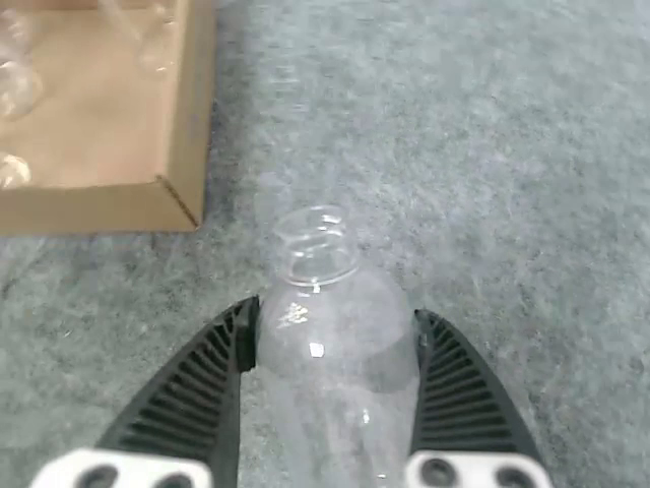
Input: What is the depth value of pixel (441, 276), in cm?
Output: The depth is 23cm.
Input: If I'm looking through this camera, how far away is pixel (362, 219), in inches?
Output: Maybe 10in.
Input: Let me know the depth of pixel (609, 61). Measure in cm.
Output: Around 28cm.
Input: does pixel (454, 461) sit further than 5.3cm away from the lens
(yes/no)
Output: yes
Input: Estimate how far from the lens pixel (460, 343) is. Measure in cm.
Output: The depth is 11cm.
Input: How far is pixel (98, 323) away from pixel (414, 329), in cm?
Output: Best guess: 17cm.
